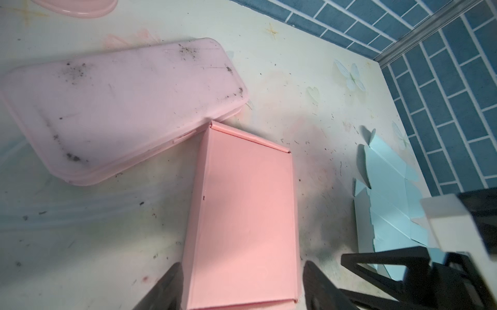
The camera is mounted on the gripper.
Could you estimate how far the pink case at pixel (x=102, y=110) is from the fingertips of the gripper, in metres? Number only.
0.158

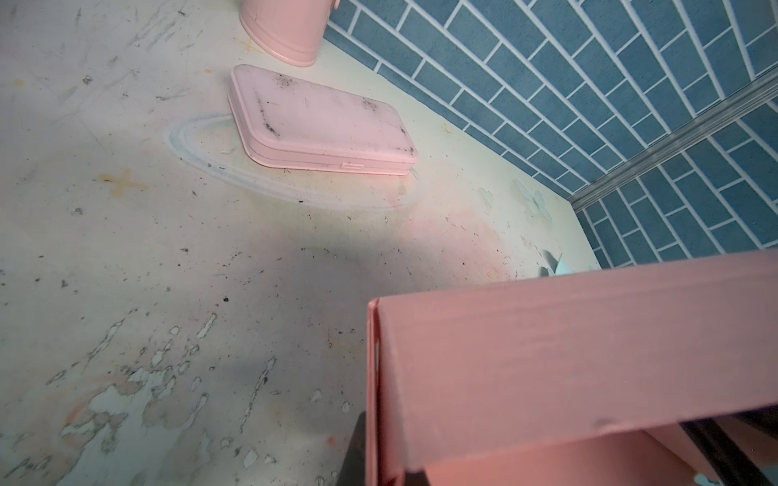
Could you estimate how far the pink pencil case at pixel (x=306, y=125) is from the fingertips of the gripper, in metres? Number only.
0.247

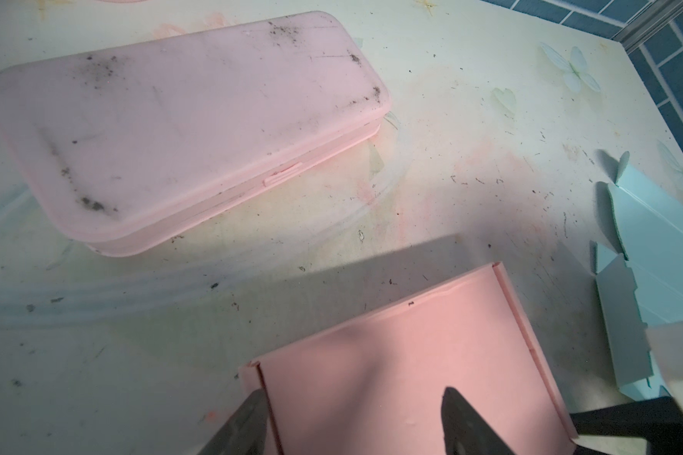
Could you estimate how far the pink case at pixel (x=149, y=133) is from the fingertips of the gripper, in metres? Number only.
0.148

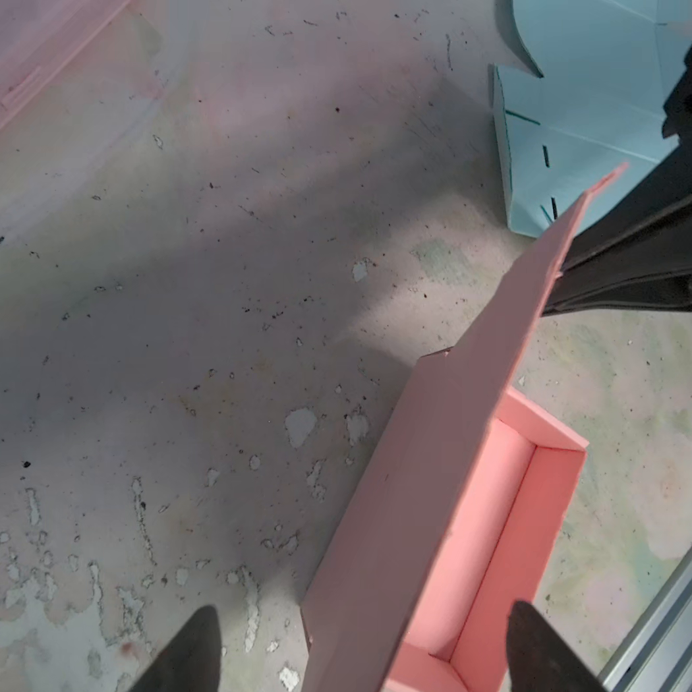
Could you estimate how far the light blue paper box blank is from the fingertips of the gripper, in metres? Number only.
0.422

